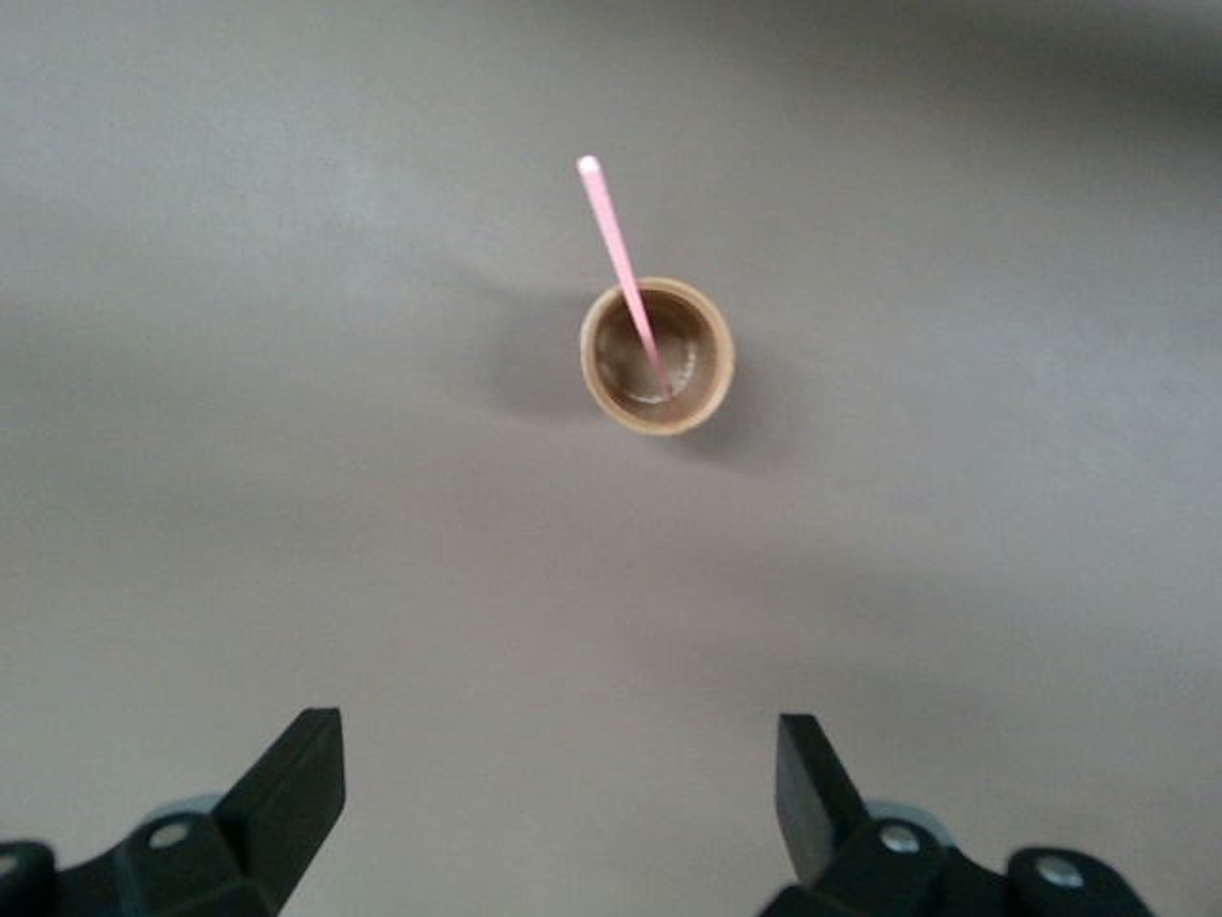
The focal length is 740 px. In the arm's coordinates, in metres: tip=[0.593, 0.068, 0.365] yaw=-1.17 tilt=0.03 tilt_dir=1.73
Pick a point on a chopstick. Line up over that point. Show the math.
Chopstick: pixel (625, 268)
Where the gripper would land: (609, 490)
Gap right in the picture: about 0.013 m
Gap up in the picture: about 0.130 m
Picture right, in the arm's axes = (cos(yaw), sin(yaw)) = (cos(-1.17), sin(-1.17)) = (0.390, -0.921)
Picture up, in the arm's axes = (-sin(yaw), cos(yaw)) = (0.921, 0.390)
Move = gap right * picture right + gap up * picture up = 0.013 * (0.390, -0.921) + 0.130 * (0.921, 0.390) = (0.125, 0.039) m
New position = tip + move = (0.593, 0.068) + (0.125, 0.039) = (0.718, 0.107) m
Length of the move = sqrt(0.125^2 + 0.039^2) = 0.131 m
Already lined up (within 0.02 m)? 0.131 >= 0.02, so no
